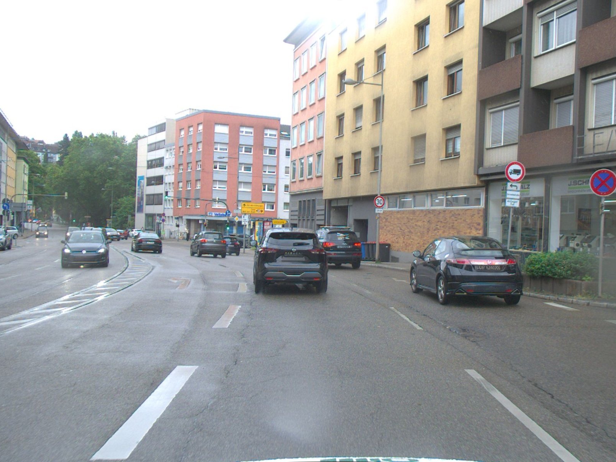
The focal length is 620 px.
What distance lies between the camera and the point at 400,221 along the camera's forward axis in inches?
1340

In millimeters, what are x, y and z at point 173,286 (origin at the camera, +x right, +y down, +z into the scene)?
(-3651, 1439, 17055)

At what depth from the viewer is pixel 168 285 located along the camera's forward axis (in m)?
17.7

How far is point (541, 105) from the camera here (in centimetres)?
2307

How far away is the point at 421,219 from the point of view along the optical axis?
103 feet

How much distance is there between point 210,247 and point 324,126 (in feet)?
42.9

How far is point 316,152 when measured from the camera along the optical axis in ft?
159

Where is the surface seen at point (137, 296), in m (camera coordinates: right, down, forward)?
(-3.90, 1.44, 14.47)

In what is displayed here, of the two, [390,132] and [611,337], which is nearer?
[611,337]

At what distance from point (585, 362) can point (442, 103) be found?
22909 millimetres

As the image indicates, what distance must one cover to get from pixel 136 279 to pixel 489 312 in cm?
1168

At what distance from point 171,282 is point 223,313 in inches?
282

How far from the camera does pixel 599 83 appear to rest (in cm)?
1969

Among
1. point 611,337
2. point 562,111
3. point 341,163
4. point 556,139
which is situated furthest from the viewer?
point 341,163

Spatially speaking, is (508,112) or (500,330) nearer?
(500,330)

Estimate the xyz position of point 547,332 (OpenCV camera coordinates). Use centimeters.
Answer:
(370, 150, 944)

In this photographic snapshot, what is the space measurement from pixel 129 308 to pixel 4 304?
296 cm

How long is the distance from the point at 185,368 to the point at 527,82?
19.5m

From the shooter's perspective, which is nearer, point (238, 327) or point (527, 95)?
point (238, 327)

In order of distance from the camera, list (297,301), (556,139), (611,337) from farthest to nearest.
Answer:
(556,139)
(297,301)
(611,337)

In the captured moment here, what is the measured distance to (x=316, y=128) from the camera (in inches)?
1914

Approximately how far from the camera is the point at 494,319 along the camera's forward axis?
430 inches

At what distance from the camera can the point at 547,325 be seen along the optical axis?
33.4 feet
